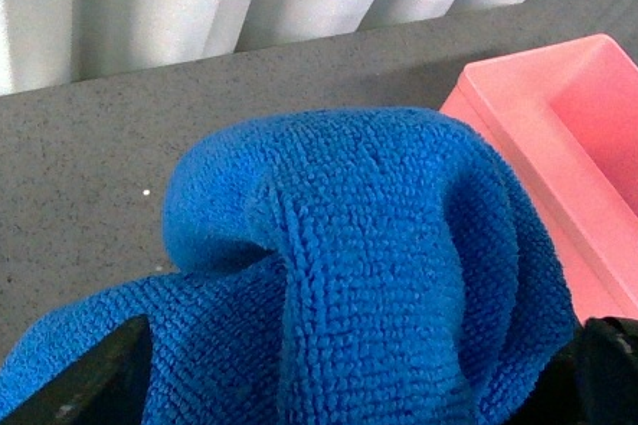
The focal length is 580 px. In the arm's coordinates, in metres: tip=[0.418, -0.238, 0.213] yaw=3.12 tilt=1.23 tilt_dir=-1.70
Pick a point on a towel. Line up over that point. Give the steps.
Towel: pixel (363, 311)
Going straight down, the gripper lands at: (357, 341)
Offset right in the picture ≈ -0.006 m
Offset up in the picture ≈ -0.004 m
Picture right, in the arm's axes = (cos(yaw), sin(yaw)) = (cos(3.12), sin(3.12)) = (-1.000, 0.022)
Picture up, in the arm's axes = (-sin(yaw), cos(yaw)) = (-0.022, -1.000)
Move = offset right × picture right + offset up × picture up = -0.006 × (-1.000, 0.022) + (-0.004) × (-0.022, -1.000) = (0.006, 0.004) m
New position = tip + move = (0.418, -0.238) + (0.006, 0.004) = (0.424, -0.234) m
Length of the move = √(0.006² + 0.004²) = 0.007 m
Lined up before the move (within 0.02 m)? 0.007 < 0.02, so yes
